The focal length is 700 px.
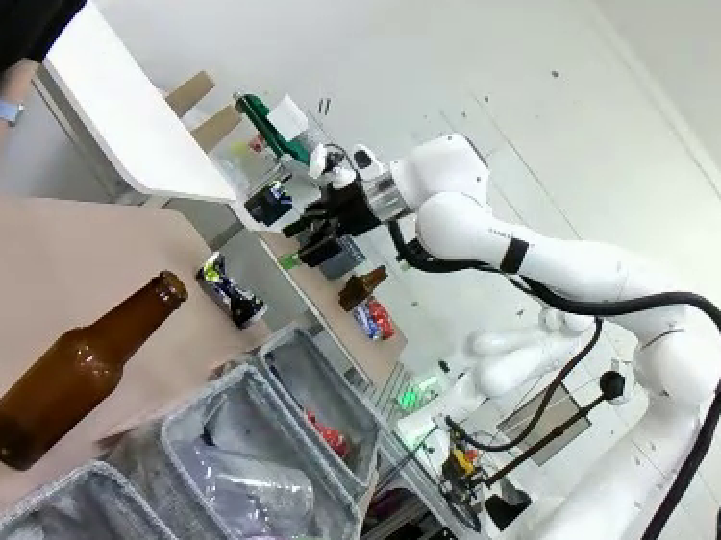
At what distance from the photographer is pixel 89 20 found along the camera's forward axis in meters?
1.607

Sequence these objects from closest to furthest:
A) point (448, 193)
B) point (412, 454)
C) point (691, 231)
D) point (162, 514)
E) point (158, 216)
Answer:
point (162, 514), point (448, 193), point (158, 216), point (412, 454), point (691, 231)

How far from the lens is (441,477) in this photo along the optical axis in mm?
2314

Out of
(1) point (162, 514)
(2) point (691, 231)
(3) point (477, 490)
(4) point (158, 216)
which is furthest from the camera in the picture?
(2) point (691, 231)

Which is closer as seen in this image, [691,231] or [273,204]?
[273,204]

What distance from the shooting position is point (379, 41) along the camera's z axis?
331.9 cm

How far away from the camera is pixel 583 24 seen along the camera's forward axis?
3281 mm

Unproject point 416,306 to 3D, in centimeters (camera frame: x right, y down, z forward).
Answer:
(26.9, 17.4, 335.3)

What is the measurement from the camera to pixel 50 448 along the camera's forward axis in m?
0.517

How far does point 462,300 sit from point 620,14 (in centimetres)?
167.6

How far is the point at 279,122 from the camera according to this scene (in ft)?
7.324

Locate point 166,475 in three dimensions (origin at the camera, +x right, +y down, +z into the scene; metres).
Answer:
(-0.143, 0.146, 0.477)

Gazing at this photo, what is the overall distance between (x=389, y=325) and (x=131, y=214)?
2.068 m

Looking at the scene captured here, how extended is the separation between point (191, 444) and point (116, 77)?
106.0cm

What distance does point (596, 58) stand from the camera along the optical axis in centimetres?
327.7

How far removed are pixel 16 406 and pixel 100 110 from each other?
0.906 m

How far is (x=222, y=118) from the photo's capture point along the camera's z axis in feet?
6.840

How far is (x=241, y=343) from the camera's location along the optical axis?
3.449ft

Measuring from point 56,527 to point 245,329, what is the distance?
0.690 meters

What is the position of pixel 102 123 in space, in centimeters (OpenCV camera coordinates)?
(-47.0, -27.5, 120.4)

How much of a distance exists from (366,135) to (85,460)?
2.917 meters

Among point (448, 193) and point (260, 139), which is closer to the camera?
point (448, 193)

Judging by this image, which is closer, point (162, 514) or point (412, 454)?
point (162, 514)
